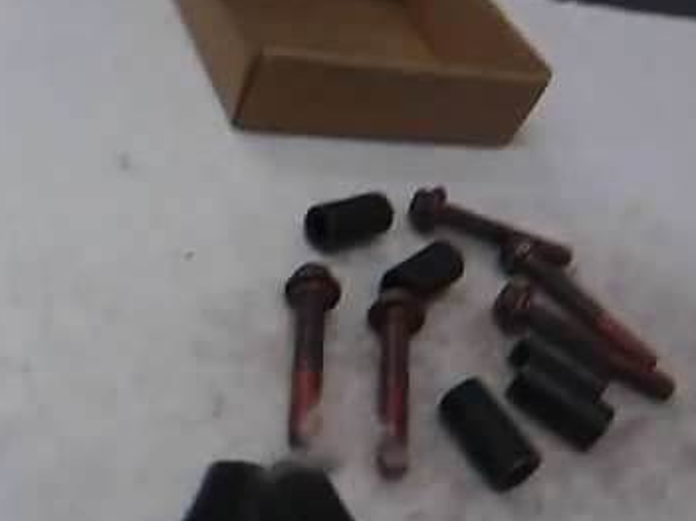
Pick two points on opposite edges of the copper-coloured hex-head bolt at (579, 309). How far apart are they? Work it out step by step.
Physical size ≈ 6.7 cm
Opposite edges: (508, 246), (631, 356)
Apparent size = sqrt((631 - 508)^2 + (356 - 246)^2) = 165 px
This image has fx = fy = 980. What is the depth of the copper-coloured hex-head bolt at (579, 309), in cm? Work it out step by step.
Distance = focal length * physical size / apparent size = 980 * 6.7 / 165 = 39.8 cm
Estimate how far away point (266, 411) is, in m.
0.33
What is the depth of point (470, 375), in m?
0.38
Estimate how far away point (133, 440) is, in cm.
30.3
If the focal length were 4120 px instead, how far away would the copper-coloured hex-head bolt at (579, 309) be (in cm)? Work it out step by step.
Distance = focal length * physical size / apparent size = 4120 * 6.7 / 165 = 167.3 cm
